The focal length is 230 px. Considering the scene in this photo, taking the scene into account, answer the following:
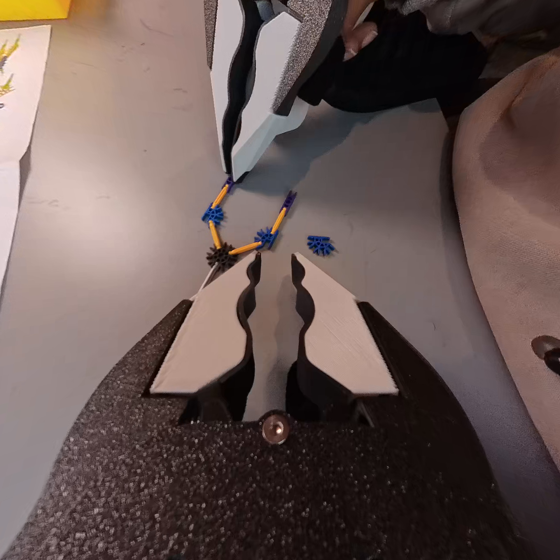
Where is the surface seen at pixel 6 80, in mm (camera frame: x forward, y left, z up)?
(228, 266, 194)

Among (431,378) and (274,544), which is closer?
(274,544)

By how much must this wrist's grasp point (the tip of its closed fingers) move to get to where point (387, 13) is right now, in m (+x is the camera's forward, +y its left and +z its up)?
(0.066, -0.100, 0.234)

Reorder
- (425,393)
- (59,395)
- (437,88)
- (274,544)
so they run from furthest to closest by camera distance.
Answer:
(437,88) > (59,395) > (425,393) > (274,544)

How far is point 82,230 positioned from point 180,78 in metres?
0.18

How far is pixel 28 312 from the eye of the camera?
0.537 ft

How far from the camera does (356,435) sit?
5.1 centimetres

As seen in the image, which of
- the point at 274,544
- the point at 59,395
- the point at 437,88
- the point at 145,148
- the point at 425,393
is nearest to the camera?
the point at 274,544

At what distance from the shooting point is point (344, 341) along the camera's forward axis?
7.9cm

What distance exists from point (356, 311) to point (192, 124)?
23.1cm

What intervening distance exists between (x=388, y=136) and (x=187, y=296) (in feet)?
0.75

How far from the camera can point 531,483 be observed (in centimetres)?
14.1

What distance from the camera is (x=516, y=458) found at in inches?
5.70

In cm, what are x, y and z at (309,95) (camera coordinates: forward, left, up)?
(16.0, -2.0, 12.5)

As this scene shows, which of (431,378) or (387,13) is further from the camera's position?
(387,13)

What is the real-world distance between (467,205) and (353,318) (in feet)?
0.56

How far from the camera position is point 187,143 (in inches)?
8.37

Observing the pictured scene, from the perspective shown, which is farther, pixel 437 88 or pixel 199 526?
pixel 437 88

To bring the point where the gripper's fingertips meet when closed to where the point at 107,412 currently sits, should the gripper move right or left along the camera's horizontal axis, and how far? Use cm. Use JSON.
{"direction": "left", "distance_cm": 4.3}

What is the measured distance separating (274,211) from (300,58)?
9.4 cm

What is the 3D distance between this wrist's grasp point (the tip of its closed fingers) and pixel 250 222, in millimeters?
55

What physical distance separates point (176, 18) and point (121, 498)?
40.9 cm

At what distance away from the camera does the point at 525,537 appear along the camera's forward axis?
133mm

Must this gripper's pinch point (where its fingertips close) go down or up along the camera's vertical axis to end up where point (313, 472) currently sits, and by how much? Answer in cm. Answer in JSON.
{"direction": "down", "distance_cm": 5.2}

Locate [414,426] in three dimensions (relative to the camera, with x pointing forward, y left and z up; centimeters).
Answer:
(5.6, -3.2, -3.5)

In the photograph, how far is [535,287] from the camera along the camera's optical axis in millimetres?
145

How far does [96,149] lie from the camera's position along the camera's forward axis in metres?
0.21
